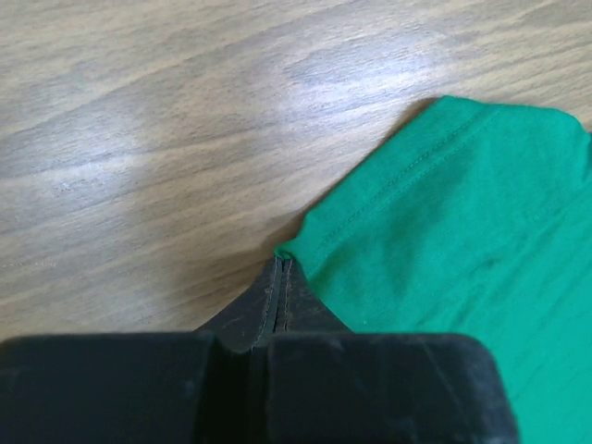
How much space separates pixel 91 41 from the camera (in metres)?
0.116

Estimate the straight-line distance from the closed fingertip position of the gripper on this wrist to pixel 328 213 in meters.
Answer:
0.030

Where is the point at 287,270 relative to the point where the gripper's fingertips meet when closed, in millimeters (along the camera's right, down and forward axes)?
(2, -1, -22)

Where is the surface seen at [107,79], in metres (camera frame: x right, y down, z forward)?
(-0.064, -0.049, 0.120)

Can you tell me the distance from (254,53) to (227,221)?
64mm

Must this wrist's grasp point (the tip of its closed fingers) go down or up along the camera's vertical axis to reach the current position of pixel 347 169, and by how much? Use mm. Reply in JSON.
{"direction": "up", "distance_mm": 41}

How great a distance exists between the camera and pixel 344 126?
0.490ft

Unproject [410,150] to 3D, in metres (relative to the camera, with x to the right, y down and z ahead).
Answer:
(0.049, -0.034, 0.158)

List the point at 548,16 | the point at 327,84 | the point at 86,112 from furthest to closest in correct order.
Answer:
the point at 548,16 → the point at 327,84 → the point at 86,112

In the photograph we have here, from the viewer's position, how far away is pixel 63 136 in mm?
120

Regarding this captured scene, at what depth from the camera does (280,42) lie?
5.23 inches

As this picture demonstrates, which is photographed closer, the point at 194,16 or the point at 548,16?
the point at 194,16

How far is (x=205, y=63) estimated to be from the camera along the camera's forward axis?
0.127 meters

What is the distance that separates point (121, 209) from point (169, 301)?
0.042m

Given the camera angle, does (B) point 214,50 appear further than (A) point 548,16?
No

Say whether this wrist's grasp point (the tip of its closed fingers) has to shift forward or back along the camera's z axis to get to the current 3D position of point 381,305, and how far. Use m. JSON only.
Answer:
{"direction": "forward", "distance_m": 0.021}

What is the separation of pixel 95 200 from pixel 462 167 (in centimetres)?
15.3

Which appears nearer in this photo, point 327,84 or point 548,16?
point 327,84

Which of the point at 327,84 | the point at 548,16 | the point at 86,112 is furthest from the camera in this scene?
the point at 548,16

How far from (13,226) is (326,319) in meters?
0.114

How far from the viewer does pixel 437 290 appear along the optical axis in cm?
18.1

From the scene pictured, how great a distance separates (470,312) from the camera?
0.639 feet

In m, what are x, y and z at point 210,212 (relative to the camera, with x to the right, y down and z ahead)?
(-0.035, -0.006, 0.143)

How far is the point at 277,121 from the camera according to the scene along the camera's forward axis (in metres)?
0.140

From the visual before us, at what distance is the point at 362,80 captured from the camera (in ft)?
0.480

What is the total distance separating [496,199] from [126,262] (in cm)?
17.0

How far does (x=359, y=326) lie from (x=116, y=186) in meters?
0.120
